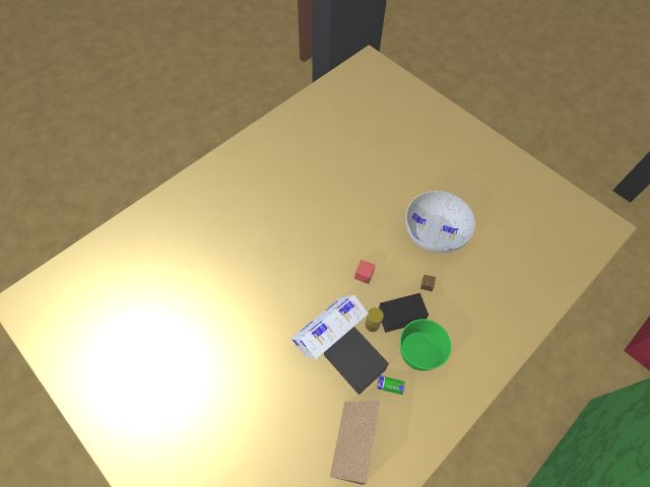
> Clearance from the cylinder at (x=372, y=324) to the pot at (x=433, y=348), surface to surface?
about 4.5 cm
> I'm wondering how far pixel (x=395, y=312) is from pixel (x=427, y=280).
about 11.4 cm
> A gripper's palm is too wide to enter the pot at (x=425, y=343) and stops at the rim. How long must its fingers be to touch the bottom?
about 4.8 cm
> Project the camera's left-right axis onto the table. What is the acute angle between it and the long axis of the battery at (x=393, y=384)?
about 13°
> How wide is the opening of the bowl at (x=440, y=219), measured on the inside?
about 14.9 cm
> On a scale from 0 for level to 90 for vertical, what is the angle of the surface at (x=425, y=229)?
about 0°
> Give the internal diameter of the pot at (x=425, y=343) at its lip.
about 9.5 cm
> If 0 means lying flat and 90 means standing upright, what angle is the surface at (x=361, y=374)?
about 0°
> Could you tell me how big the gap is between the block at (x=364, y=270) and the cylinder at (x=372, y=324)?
about 7.7 cm
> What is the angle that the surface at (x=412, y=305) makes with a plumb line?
about 90°
